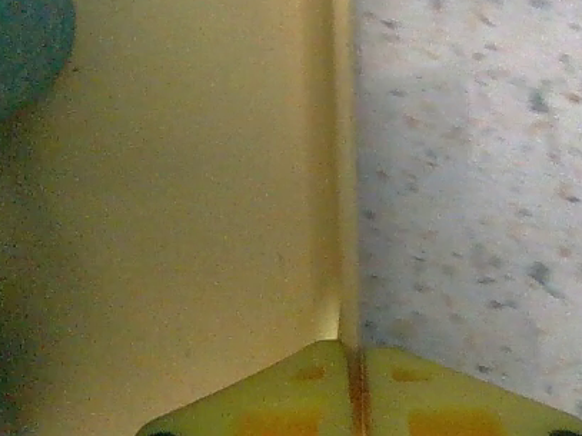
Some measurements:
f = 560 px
[request] In the photo, does the yellow tray at [170, 240] appear to the left of the hand?
[reply] Yes.
[request] How far forward must the end effector still travel before its fingertips come level with the yellow tray at [170, 240]? Use cm. Digits only.
[reply] 1.7
[request] how about the yellow tray at [170, 240], up or down from the gripper's centerline in the gripper cam?
[reply] up
